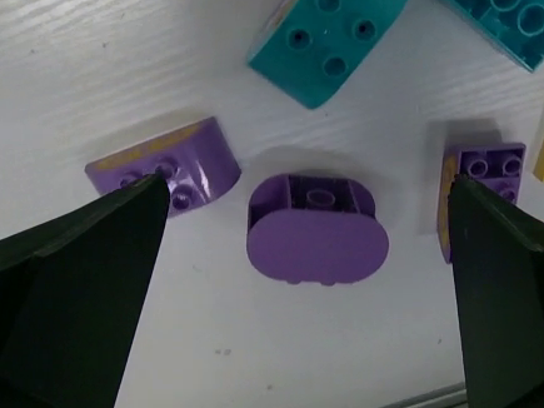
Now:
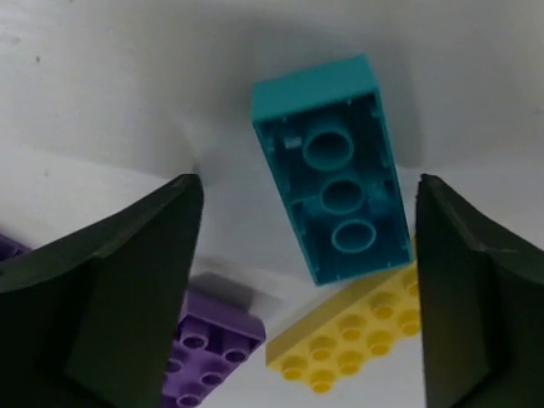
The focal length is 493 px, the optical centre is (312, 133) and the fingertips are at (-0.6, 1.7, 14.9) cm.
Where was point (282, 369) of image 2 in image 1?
out of view
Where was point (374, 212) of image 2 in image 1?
out of view
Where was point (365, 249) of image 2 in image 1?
out of view
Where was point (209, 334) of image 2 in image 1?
[486, 158]
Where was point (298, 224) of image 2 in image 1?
[492, 32]
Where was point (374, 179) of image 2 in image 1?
out of view
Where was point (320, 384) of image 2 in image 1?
out of view
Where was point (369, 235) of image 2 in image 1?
[543, 13]
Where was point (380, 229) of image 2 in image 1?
out of view
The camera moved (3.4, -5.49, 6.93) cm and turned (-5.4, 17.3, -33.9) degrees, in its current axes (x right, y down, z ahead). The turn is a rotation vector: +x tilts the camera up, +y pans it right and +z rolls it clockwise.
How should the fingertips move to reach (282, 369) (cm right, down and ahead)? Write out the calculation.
Same point in image 1: out of view, so can't triangulate
Depth by eye ≈ 19.5 cm
Right of the camera = (x − centre x) × depth ÷ focal length = (282 − 312) × 19.5 ÷ 493 = -1.2 cm
Down from the camera = (y − centre y) × depth ÷ focal length = (369 − 133) × 19.5 ÷ 493 = 9.3 cm
From the fingertips = (right, down, depth) − fingertips = (-1.2, 9.3, 19.5) − (-0.6, 1.7, 14.9) = (-0.6, 7.6, 4.6) cm
Would the fingertips close on that exact spot? no
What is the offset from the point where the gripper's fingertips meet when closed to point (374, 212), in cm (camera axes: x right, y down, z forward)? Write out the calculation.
Same point in image 1: out of view, so can't triangulate
Depth by eye ≈ 14.3 cm
Right of the camera = (x − centre x) × depth ÷ focal length = (374 − 312) × 14.3 ÷ 493 = 1.8 cm
Down from the camera = (y − centre y) × depth ÷ focal length = (212 − 133) × 14.3 ÷ 493 = 2.3 cm
From the fingertips = (right, down, depth) − fingertips = (1.8, 2.3, 14.3) − (-0.6, 1.7, 14.9) = (2.4, 0.6, -0.6) cm
Would the fingertips close on that exact spot? maybe
